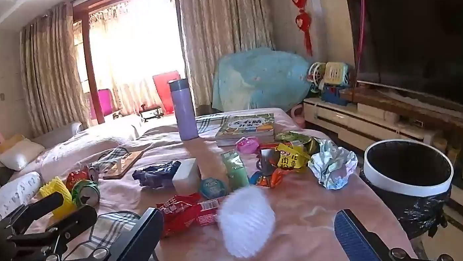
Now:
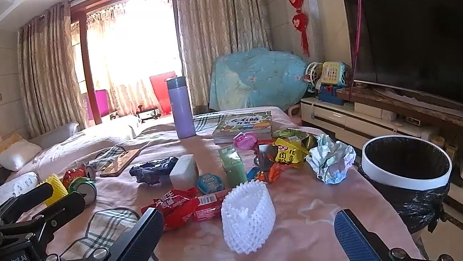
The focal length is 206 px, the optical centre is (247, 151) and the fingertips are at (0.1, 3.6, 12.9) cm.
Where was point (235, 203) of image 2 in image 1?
[237, 207]
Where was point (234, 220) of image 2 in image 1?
[236, 224]
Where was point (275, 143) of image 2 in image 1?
[278, 148]
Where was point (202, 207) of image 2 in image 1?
[205, 213]
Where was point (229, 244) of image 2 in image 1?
[230, 249]
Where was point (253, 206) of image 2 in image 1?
[254, 211]
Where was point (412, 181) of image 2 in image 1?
[414, 187]
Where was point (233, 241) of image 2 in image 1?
[235, 247]
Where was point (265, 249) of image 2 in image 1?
[267, 255]
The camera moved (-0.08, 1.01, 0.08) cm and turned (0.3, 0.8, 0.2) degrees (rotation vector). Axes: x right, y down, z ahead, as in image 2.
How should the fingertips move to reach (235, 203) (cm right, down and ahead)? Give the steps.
Same point in image 1: (237, 207)
Lens distortion: small
Without the rotation = (237, 207) rotated by (-0.3, -0.8, -0.2) degrees = (234, 208)
Parallax in y = 208 - 203 = 5 px, too small to triangulate
Depth ≈ 22.7 cm
Right of the camera ≈ -1.3 cm
Down from the camera ≈ 5.9 cm
From the fingertips = (right, down, depth) - fingertips = (-1.3, 5.9, 22.7) - (0.1, 3.6, 12.9) = (-1.4, 2.3, 9.8) cm
Between the fingers? no
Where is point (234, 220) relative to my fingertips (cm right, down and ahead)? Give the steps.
Same point in image 1: (236, 224)
Lens distortion: small
Without the rotation = (236, 224) rotated by (-0.3, -0.8, -0.2) degrees = (233, 225)
Parallax in y = 225 - 220 = 5 px, too small to triangulate
Depth ≈ 21.0 cm
Right of the camera ≈ -1.4 cm
Down from the camera ≈ 7.3 cm
From the fingertips = (right, down, depth) - fingertips = (-1.4, 7.3, 21.0) - (0.1, 3.6, 12.9) = (-1.5, 3.7, 8.1) cm
Between the fingers? no
